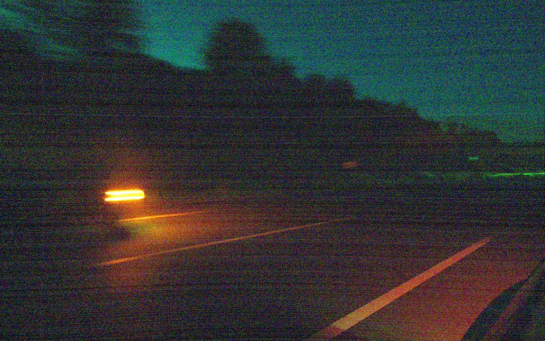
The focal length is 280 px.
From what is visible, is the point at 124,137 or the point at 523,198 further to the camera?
the point at 124,137

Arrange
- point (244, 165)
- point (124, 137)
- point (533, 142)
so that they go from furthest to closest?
point (533, 142), point (244, 165), point (124, 137)

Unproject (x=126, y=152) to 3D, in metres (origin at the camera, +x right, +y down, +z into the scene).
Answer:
(-8.73, -0.86, 17.28)

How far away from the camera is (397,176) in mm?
28837

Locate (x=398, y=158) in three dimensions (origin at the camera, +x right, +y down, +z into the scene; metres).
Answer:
(18.54, -1.23, 40.11)

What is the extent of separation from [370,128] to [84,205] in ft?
130

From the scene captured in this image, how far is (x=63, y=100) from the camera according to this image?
18.0 metres

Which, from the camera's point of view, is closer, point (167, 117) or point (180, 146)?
point (180, 146)

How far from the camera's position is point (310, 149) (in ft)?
85.3

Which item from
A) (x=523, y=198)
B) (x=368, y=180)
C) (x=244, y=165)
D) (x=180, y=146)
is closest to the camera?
(x=523, y=198)

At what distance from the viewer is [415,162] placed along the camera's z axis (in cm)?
4133

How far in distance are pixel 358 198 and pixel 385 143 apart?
29300 mm

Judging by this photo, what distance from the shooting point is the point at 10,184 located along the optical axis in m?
5.19

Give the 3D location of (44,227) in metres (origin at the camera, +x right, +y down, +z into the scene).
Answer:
(-4.28, 1.10, 5.37)

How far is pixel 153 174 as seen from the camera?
16025mm

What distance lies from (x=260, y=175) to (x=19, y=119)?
49.0ft

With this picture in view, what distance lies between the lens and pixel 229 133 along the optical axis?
2533 centimetres

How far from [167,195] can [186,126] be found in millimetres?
12091

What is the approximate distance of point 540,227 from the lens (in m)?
7.22

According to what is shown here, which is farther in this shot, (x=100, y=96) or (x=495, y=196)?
(x=100, y=96)

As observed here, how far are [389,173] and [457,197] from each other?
1450cm

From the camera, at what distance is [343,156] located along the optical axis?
108 feet

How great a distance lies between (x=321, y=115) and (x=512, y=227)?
95.1 ft
